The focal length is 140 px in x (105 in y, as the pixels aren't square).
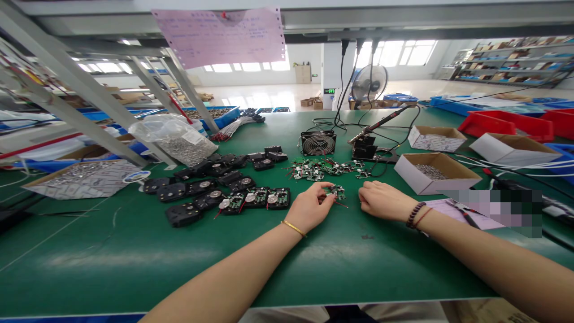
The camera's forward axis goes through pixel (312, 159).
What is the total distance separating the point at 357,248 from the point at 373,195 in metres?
0.14

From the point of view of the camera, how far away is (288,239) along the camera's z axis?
0.23 m

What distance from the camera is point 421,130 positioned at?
607 millimetres

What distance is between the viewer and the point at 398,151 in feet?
1.97

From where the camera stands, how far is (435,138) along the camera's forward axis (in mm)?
525

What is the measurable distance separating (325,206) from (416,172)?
26.8 centimetres

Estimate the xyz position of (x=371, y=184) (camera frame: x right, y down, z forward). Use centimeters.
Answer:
(14.4, 8.2, 35.3)

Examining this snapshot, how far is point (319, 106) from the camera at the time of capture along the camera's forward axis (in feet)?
11.10

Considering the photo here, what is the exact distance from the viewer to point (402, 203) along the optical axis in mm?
265

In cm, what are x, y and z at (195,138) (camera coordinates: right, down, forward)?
(-40.9, -9.4, 50.4)

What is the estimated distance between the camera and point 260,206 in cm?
34.9

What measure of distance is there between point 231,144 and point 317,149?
0.48 metres

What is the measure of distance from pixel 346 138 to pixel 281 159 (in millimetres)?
385

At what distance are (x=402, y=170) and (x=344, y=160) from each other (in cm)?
20.8

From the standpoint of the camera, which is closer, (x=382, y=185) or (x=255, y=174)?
(x=382, y=185)

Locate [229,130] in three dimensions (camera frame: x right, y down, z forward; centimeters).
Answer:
(-42.4, -19.0, 73.8)

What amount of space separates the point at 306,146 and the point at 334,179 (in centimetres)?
19.0

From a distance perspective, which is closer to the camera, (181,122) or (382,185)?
(382,185)

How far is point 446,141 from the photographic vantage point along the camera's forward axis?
0.53 m

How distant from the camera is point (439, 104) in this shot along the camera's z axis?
3.325ft
